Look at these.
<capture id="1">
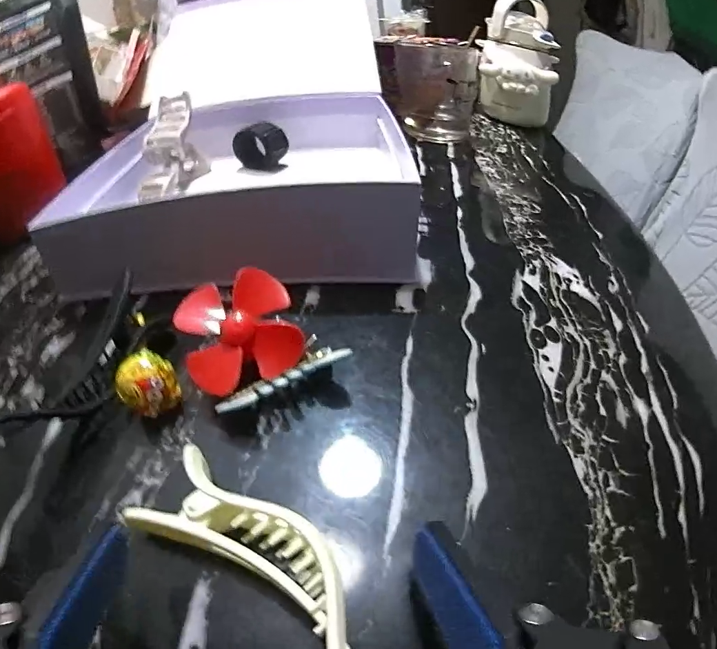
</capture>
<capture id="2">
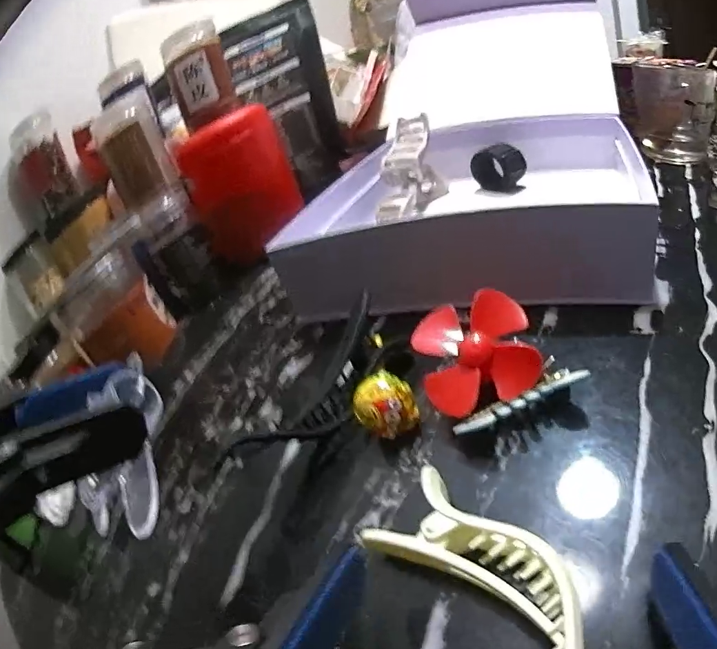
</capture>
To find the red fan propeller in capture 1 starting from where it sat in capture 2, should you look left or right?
Left
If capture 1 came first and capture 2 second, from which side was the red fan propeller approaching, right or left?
Left
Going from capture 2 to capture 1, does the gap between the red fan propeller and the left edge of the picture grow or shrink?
Shrink
